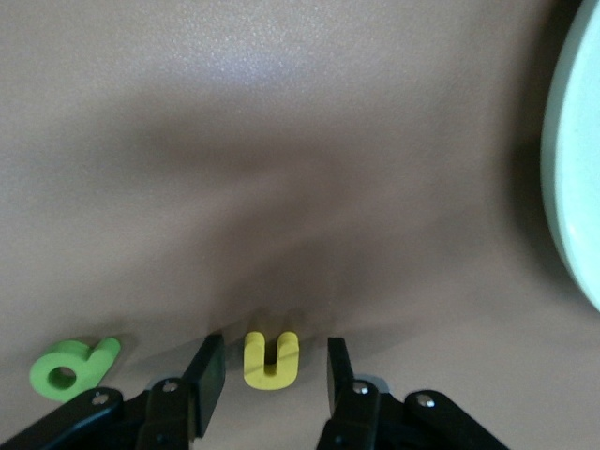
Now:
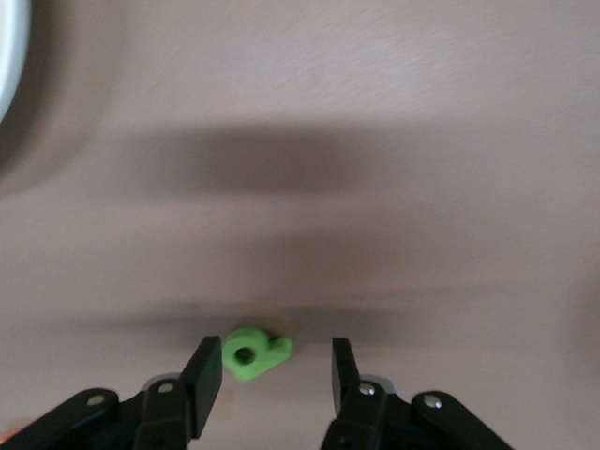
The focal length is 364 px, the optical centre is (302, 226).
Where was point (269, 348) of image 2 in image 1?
[86, 359]
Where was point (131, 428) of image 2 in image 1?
on the gripper
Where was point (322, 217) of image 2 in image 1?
[72, 178]
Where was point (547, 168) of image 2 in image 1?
[313, 18]
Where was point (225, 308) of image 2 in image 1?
[19, 330]
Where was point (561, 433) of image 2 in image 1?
[472, 331]
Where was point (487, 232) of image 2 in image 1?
[280, 125]
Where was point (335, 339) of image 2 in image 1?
on the gripper
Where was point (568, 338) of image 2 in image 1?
[434, 222]
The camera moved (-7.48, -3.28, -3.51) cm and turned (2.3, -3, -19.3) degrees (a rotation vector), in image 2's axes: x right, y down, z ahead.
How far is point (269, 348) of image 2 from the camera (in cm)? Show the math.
In image 1: (86, 359)
Lens distortion: small
Without the rotation = (86, 359) rotated by (-2.3, 3, 19.3) degrees = (75, 296)
Disparity in x = 75 - 269 = -194 px
Pixels from centre = 75 - 302 = -227 px
Depth = (focal length * move right - pixels from centre * move ahead) / disparity = (364 * (-7.48) - (-227) * (-3.51)) / (-194) = (-2722.72 - 796.77) / (-194) = -3519.49 / (-194) = 18.1 cm
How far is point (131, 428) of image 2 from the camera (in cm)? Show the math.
In image 1: it moves with the camera, so can't triangulate
Depth by eye: about 10.4 cm
